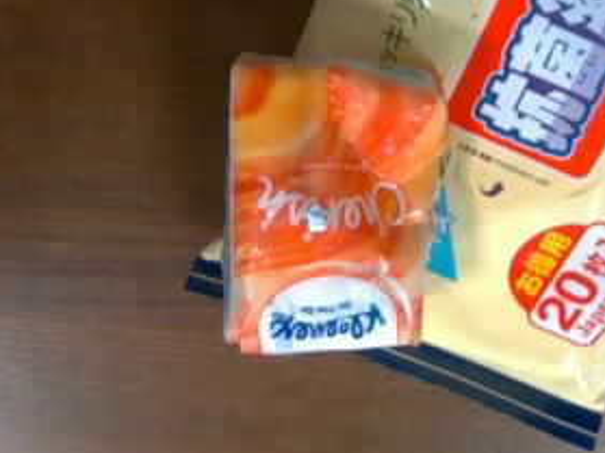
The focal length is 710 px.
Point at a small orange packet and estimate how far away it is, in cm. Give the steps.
Location: (339, 124)
Edges: (328, 349), (342, 63)
Size in pixels = sqrt((342 - 328)^2 + (349 - 63)^2) = 286 px
Actual size ≈ 7.2 cm
Depth = focal length * actual size / size in pixels = 710 * 7.2 / 286 = 17.9 cm
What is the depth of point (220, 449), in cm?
24.6
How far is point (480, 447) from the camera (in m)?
0.24
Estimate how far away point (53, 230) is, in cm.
22.9
